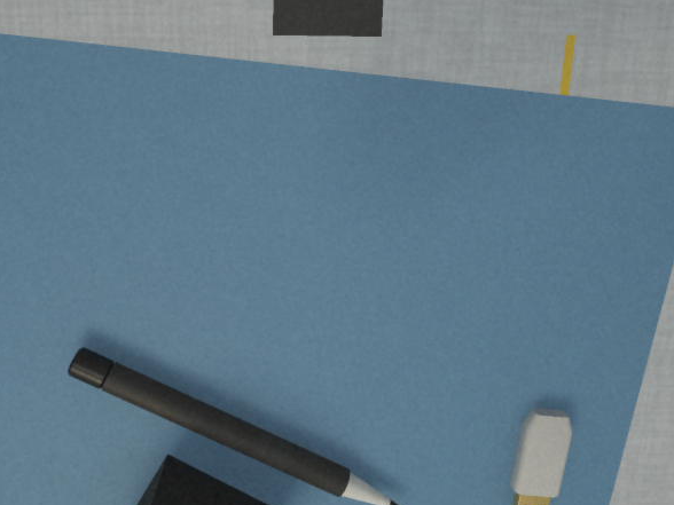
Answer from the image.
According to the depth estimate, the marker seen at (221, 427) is 22.6 centimetres from the camera.
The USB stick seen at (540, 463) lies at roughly 24.3 centimetres from the camera.
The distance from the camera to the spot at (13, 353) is 22.4 centimetres.
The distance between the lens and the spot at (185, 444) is 23.8 centimetres.
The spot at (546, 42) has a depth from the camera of 21.2 centimetres.
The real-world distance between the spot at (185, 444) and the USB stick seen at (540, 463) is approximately 13.4 centimetres.
